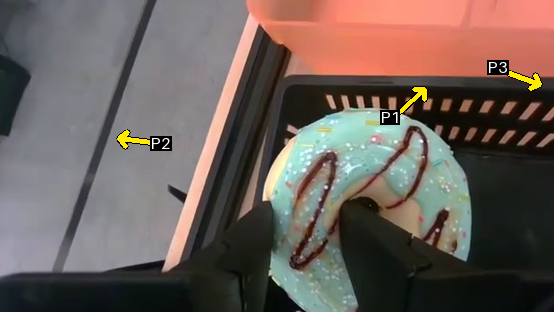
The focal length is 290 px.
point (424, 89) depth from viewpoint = 0.11 meters
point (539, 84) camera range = 0.10 meters
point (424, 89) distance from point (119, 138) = 1.68 meters
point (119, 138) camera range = 1.53 meters
